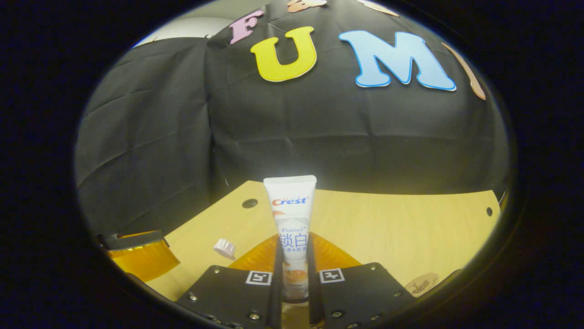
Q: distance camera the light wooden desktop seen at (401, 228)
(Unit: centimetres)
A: 23.5
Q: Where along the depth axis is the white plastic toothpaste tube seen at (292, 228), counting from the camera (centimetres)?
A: 10.9
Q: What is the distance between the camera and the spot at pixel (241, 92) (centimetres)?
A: 59.4
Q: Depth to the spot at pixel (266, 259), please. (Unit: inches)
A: 3.3
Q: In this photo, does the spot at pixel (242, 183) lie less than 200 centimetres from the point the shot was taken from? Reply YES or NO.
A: YES.
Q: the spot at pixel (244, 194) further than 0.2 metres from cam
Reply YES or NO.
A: YES.
